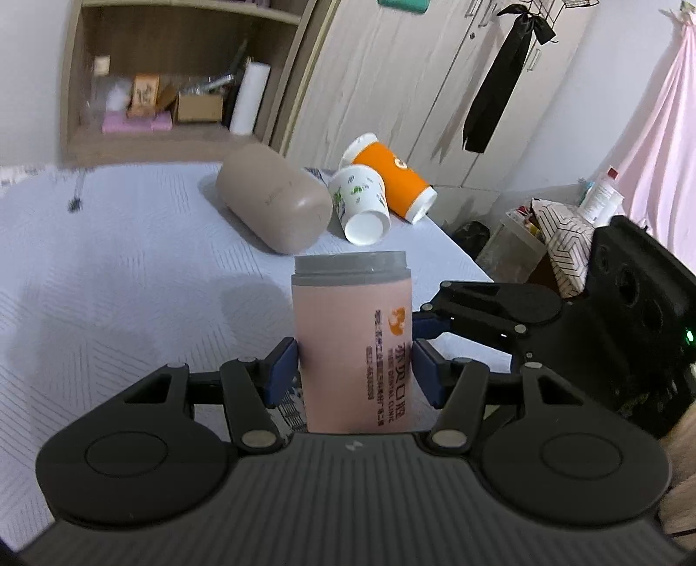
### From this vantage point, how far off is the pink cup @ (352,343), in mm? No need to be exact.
127 millimetres

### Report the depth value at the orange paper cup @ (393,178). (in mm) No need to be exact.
437 millimetres

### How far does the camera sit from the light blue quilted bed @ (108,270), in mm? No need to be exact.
211 millimetres

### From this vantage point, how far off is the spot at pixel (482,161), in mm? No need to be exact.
1152 millimetres

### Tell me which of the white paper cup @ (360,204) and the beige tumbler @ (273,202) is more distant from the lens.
The white paper cup

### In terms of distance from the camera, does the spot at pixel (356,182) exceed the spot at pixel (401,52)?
No

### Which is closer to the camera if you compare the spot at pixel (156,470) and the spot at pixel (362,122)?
The spot at pixel (156,470)

